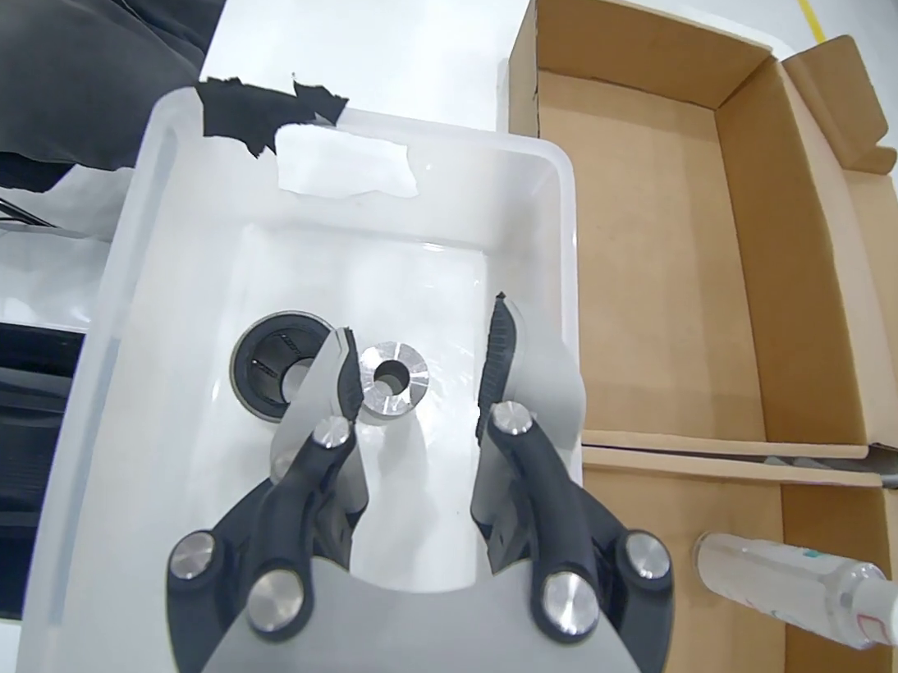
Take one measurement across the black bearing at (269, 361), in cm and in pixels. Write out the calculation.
Real size ≈ 4.8 cm
Edge pixels: (244, 407), (297, 312)
Apparent size = √((297 - 244)² + (407 - 312)²) = 109 px
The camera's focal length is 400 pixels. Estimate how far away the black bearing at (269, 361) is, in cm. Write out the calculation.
Depth = focal length · real size / apparent size = 400 · 4.8 / 109 = 17.6 cm
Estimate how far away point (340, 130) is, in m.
0.187
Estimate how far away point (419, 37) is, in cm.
33.2
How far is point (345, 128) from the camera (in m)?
0.186
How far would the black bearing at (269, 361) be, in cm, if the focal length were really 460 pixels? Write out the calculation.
Depth = focal length · real size / apparent size = 460 · 4.8 / 109 = 20.3 cm
